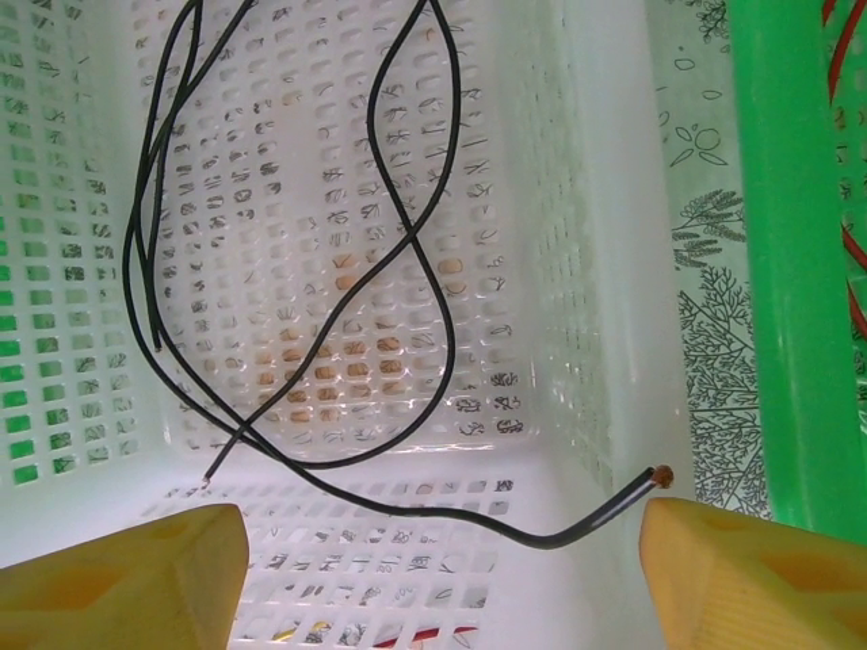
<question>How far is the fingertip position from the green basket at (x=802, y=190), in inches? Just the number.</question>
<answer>3.7</answer>
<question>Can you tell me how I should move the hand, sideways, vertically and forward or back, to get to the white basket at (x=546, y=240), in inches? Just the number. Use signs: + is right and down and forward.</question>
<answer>[1.4, -0.9, 4.1]</answer>
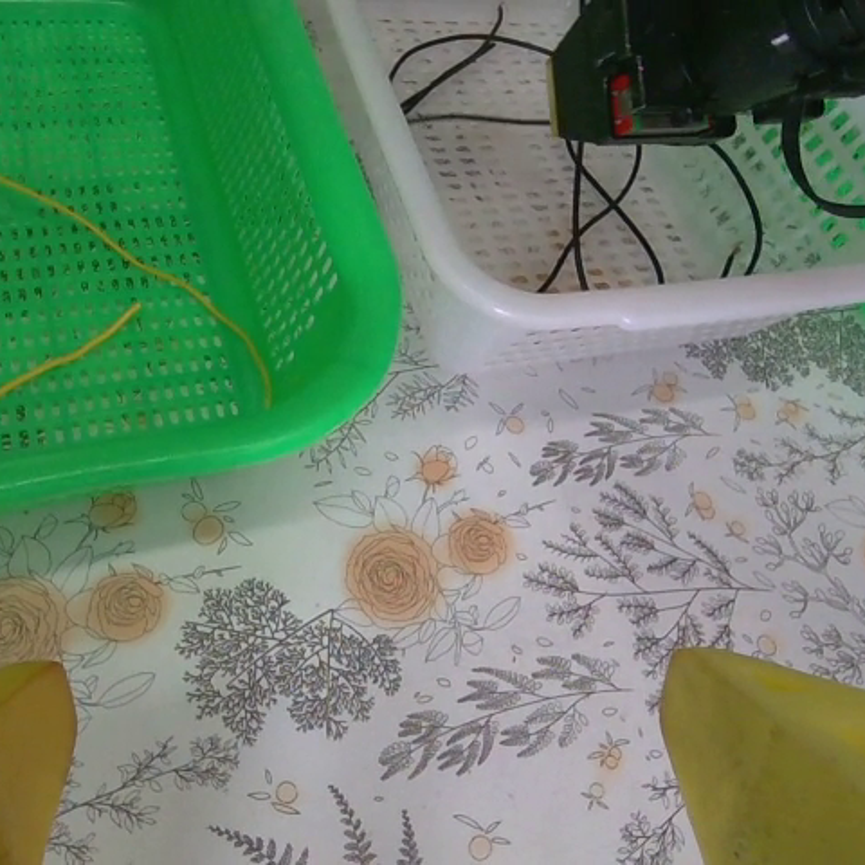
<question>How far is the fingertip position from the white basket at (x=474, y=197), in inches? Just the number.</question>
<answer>13.7</answer>
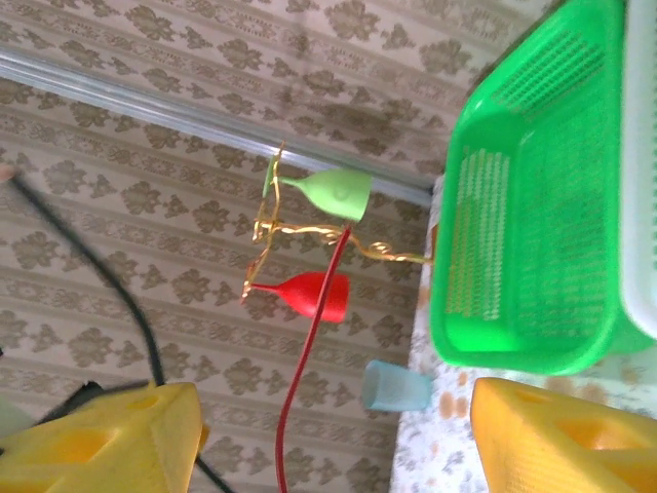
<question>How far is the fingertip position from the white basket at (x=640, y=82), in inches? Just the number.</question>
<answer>13.5</answer>
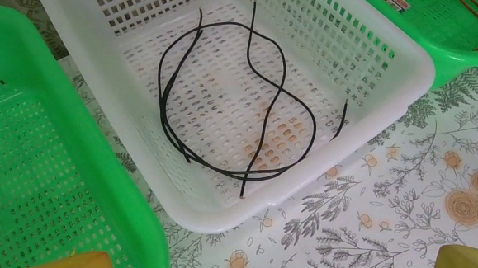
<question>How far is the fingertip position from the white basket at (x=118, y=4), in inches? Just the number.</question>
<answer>16.2</answer>
